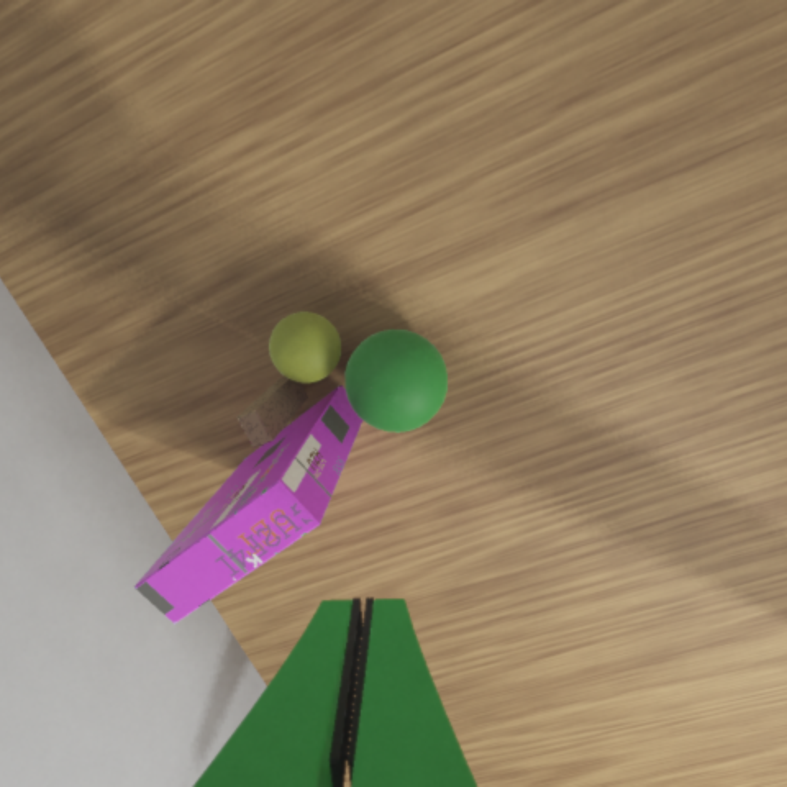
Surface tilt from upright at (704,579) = 90°
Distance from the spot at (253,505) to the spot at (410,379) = 94 millimetres
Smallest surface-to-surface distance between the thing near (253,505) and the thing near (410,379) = 8 millimetres
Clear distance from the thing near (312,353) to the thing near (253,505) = 12 millimetres
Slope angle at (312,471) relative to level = 90°
